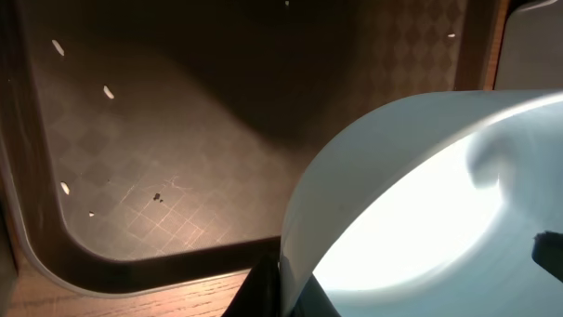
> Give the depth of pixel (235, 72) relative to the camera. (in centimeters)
17.3 cm.
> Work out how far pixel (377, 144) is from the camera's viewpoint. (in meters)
0.077 m.
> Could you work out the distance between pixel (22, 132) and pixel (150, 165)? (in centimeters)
5.8 cm.
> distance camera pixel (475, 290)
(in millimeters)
126 mm.
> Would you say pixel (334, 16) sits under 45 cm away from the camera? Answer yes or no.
Yes.
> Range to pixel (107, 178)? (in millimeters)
162 mm.
